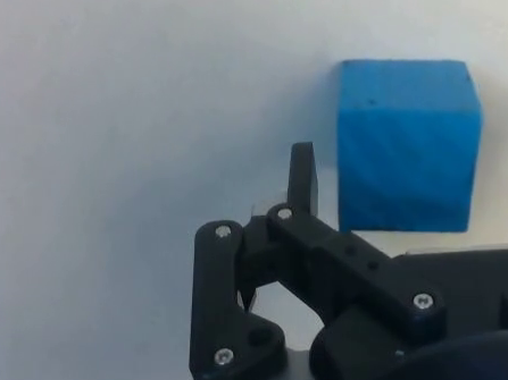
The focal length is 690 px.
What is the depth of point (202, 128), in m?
0.290
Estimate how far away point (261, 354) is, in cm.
14.3
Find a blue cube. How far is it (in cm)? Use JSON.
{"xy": [410, 114], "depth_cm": 23.2}
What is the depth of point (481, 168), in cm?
29.7
